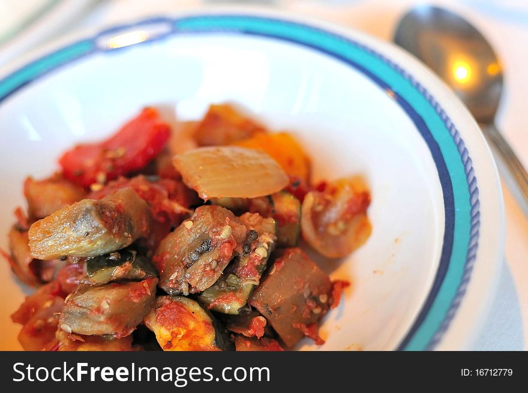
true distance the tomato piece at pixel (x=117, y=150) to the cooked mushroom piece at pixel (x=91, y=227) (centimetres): 7
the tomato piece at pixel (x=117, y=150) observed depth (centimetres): 27
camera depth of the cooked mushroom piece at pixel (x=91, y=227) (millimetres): 206
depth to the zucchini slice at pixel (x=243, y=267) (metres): 0.21
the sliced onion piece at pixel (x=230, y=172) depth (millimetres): 232
